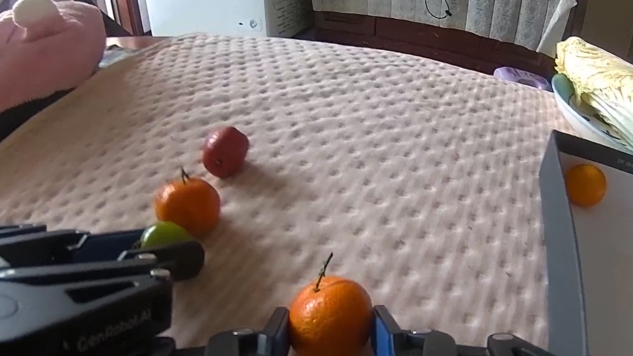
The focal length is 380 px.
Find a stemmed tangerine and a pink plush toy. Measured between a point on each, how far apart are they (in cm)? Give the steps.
Stemmed tangerine: pixel (331, 320), depth ≈ 12.7 cm
Pink plush toy: pixel (38, 49), depth ≈ 31.9 cm
Gap in the image plane ≈ 42.9 cm
Depth gap = 31.9 - 12.7 = 19.2 cm
Distance = sqrt(gap in the image plane^2 + depth gap^2) = sqrt(42.9^2 + 19.2^2) = 47.0 cm
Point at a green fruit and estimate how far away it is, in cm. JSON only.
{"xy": [165, 234], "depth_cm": 18.9}
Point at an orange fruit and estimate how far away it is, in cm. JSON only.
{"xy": [586, 186], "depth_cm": 22.0}
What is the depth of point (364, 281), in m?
0.198
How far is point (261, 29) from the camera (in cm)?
162.2
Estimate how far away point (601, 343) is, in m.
0.157
